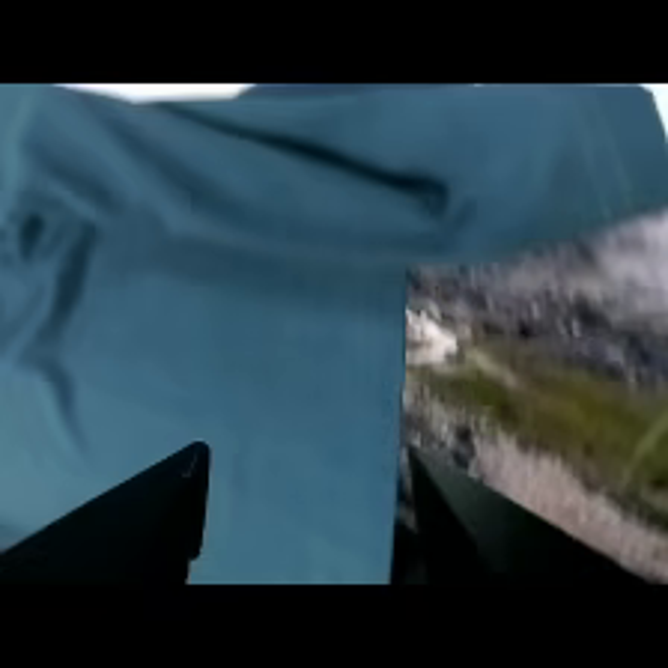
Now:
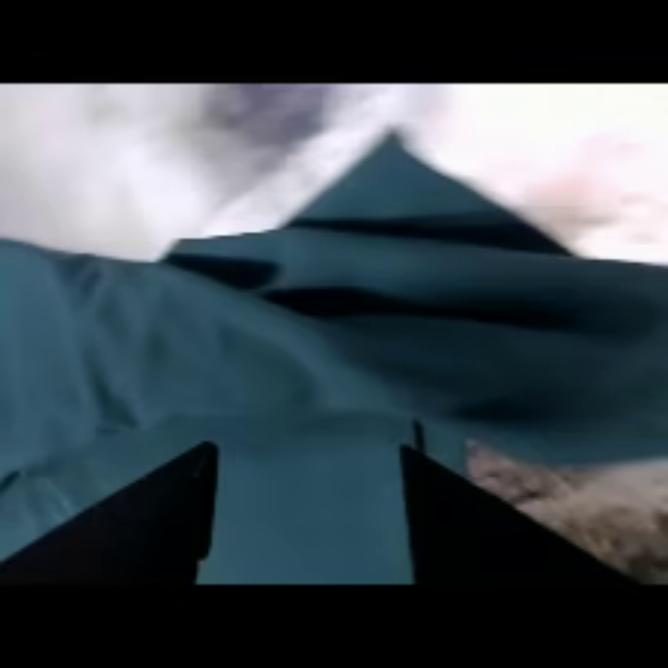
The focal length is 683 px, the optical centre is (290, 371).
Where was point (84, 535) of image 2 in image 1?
on the gripper
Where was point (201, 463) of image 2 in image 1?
on the gripper
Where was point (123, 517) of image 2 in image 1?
on the gripper
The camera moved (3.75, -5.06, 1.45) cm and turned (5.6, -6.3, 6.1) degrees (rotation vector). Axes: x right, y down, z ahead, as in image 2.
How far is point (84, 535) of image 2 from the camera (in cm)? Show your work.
Match in image 1: it moves with the camera, so can't triangulate
Depth by eye ≈ 14.0 cm
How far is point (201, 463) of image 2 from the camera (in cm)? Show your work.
Match in image 1: it moves with the camera, so can't triangulate
Depth by eye ≈ 18.4 cm
